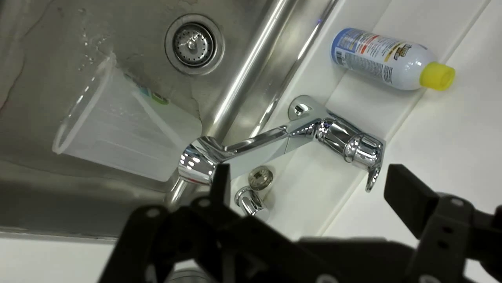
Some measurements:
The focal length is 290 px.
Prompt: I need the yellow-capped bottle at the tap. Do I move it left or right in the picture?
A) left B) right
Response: A

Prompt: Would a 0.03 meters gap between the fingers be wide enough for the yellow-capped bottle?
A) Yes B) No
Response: B

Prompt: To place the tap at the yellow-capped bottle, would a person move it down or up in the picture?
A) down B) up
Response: B

